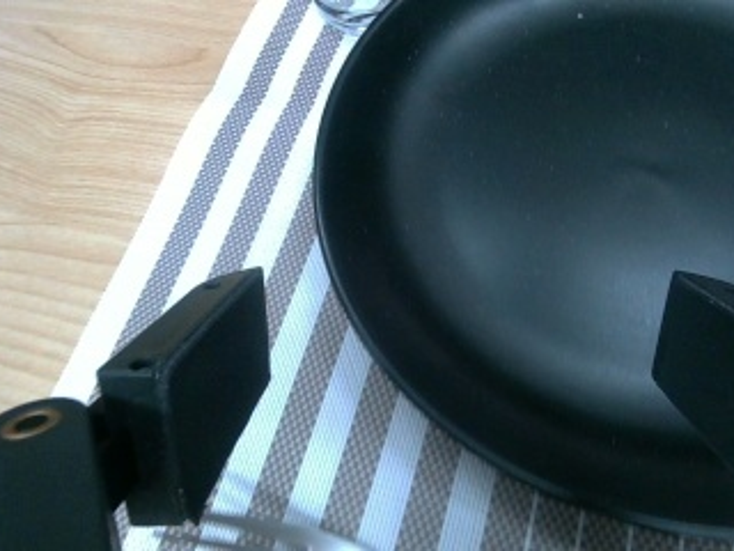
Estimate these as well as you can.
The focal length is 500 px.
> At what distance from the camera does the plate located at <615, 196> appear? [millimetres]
160 mm.
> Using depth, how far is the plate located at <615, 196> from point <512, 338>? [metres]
0.062 m.
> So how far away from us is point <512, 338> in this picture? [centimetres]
14.7 cm.
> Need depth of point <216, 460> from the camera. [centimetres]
8.1 cm.
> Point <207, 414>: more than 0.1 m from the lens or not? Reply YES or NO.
NO.
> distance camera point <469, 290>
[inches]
6.1 in.
